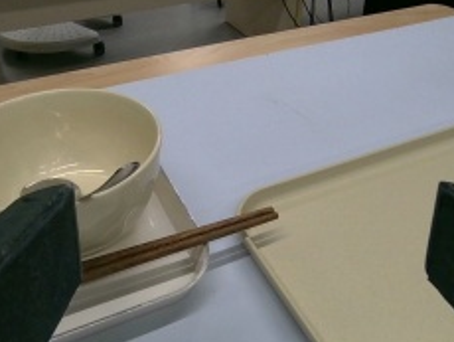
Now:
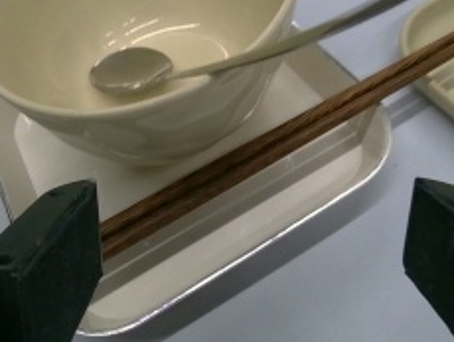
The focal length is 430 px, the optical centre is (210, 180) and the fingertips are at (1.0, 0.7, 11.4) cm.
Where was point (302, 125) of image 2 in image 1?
[148, 248]
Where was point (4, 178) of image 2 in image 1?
out of view
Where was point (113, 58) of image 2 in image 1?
[42, 183]
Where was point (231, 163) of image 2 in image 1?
[92, 265]
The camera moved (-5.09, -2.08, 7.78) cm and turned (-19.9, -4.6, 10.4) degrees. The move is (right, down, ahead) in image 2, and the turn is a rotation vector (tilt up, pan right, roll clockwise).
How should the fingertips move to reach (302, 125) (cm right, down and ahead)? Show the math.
Same point in image 1: (148, 248)
Lens distortion: small
With the camera's turn undone = (148, 248) rotated by (19.9, 4.6, -10.4) degrees = (183, 105)
Parallax in x = 183 - 302 = -119 px
Pixels from centre = 183 - 210 = -27 px
Depth = (focal length * move right - pixels from centre * move ahead) / parallax = (430 * (-5.09) - (-27) * 7.78) / (-119) = (-2188.7 - (-210.06)) / (-119) = -1978.64 / (-119) = 16.6 cm
Right of the camera = (x - centre x) * depth / focal length = (302 - 210) * 16.6 / 430 = 3.6 cm
Down from the camera = (y - centre y) * depth / focal length = (125 - 180) * 16.6 / 430 = -2.1 cm
From the fingertips = (right, down, depth) - fingertips = (3.6, -2.1, 16.6) - (1.0, 0.7, 11.4) = (2.6, -2.8, 5.2) cm
Would closing now pinch that exact spot? no
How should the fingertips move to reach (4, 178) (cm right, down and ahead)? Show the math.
Same point in image 1: out of view, so can't triangulate
Depth ≈ 18.6 cm
Right of the camera = (x - centre x) * depth / focal length = (4 - 210) * 18.6 / 430 = -8.9 cm
Down from the camera = (y - centre y) * depth / focal length = (178 - 180) * 18.6 / 430 = -0.1 cm
From the fingertips = (right, down, depth) - fingertips = (-8.9, -0.1, 18.6) - (1.0, 0.7, 11.4) = (-9.9, -0.8, 7.2) cm
Would closing now pinch that exact spot? no
